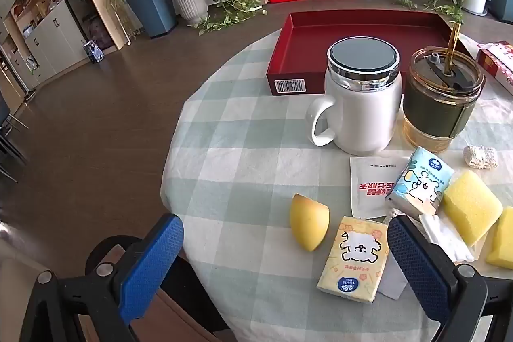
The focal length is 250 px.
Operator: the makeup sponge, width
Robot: 39 mm
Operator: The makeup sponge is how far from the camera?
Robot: 226 mm
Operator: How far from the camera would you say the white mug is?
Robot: 233 mm
